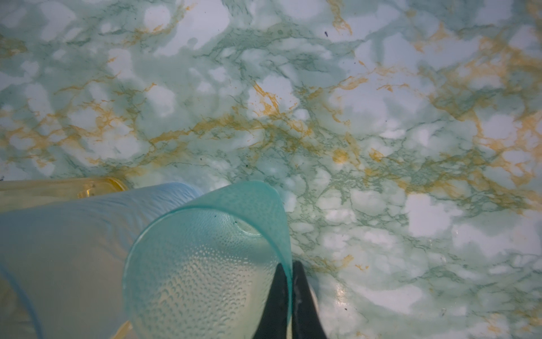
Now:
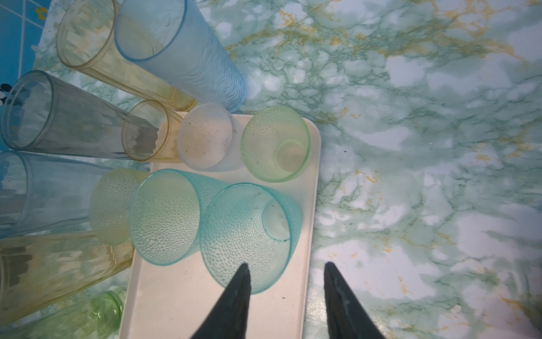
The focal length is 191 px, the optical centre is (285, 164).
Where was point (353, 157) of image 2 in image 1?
[354, 317]
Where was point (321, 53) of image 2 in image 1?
[320, 172]
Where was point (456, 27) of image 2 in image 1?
[498, 166]
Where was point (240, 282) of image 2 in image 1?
on the gripper
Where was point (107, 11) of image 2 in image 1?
out of view
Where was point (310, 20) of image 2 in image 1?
[304, 114]
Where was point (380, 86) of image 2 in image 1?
[396, 232]
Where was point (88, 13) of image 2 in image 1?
out of view
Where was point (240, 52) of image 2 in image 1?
[194, 147]
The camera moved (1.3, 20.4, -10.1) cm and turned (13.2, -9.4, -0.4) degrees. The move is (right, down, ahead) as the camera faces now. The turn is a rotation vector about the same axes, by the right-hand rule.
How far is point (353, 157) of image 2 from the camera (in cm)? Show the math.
Same point in image 1: (354, 317)
Lens distortion: small, but non-square pixels can throw off triangulation
Depth by eye ≈ 25.0 cm
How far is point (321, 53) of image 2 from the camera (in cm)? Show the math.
Same point in image 1: (320, 172)
Lens distortion: small, but non-square pixels can throw off triangulation
Depth by eye ≈ 28.0 cm
